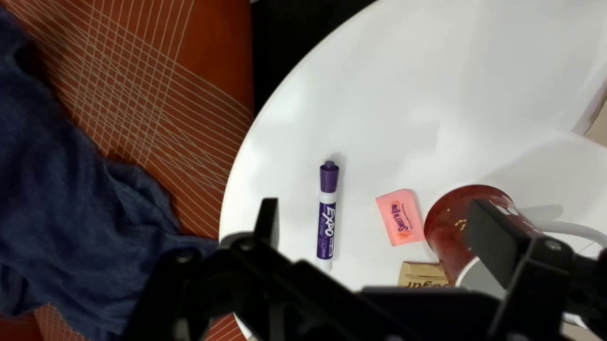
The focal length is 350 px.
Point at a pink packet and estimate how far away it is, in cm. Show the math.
Pixel: (400, 217)
Opposite edges: (384, 223), (419, 212)
Size in pixels = sqrt((419 - 384)^2 + (223 - 212)^2) = 37 px
True size: about 3.6 cm
Distance from the camera = focal length * true size / size in pixels = 350 * 3.6 / 37 = 34.1 cm
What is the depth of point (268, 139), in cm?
31.6
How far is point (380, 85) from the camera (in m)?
0.295
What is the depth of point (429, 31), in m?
0.274
